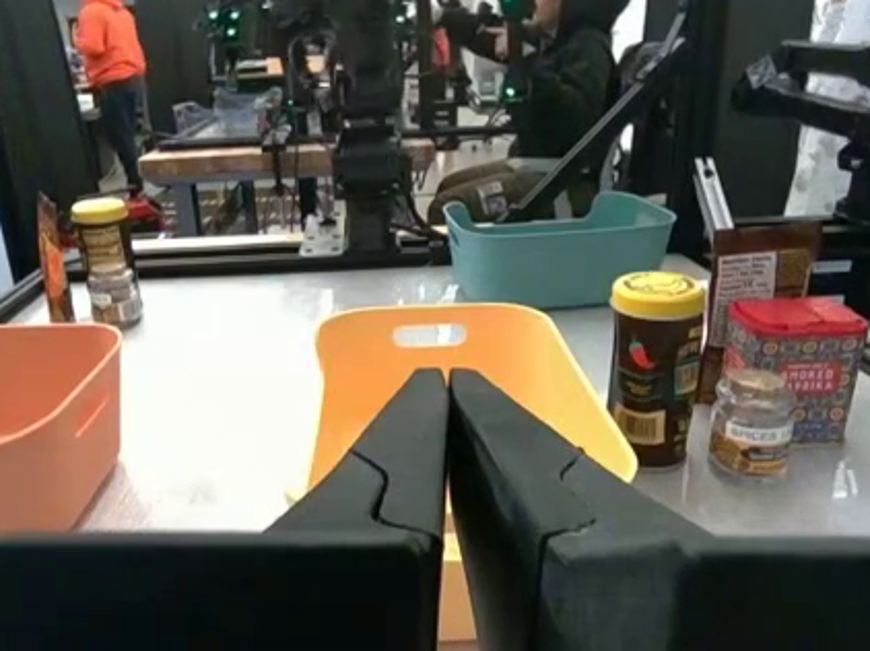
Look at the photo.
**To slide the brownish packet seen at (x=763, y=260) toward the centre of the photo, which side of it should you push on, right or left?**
right

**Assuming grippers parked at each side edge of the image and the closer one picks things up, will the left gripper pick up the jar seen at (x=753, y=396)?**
no

